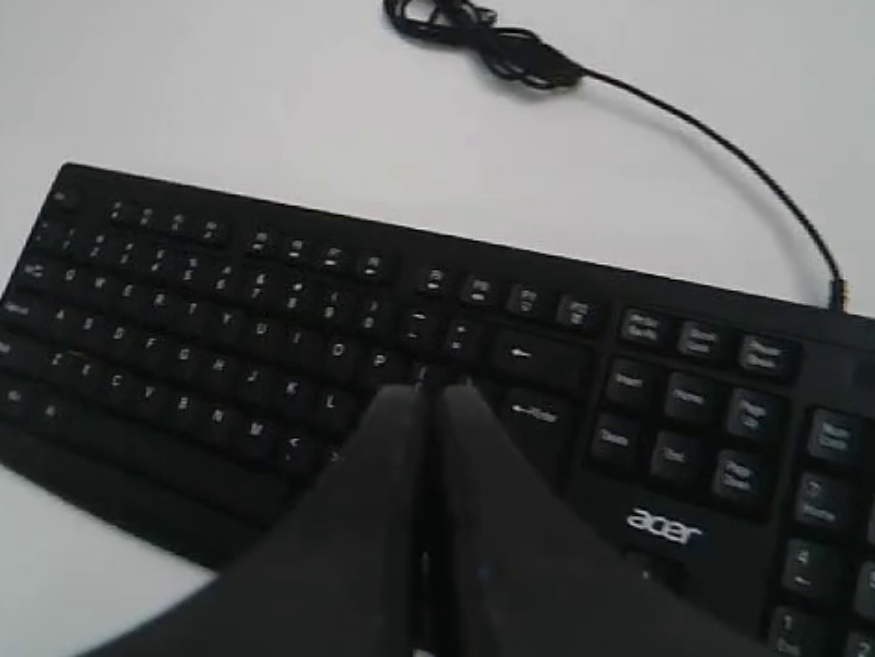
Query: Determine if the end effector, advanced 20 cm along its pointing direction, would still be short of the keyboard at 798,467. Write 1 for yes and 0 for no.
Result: 0
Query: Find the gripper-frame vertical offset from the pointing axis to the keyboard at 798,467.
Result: Down: 8.5 cm.
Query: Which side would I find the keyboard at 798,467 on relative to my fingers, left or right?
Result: Right.
